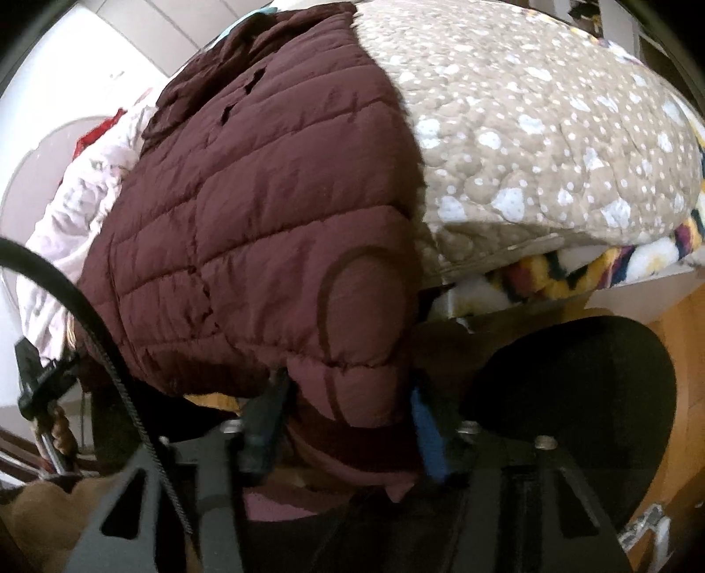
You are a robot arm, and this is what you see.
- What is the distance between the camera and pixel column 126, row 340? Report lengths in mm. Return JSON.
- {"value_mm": 175}
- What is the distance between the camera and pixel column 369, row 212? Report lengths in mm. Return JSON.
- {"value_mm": 83}
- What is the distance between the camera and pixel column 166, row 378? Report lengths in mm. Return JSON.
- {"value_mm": 176}
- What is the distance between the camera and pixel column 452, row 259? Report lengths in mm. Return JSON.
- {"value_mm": 105}
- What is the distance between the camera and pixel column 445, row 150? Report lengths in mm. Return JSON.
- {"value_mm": 91}
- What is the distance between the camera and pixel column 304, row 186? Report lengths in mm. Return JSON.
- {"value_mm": 88}
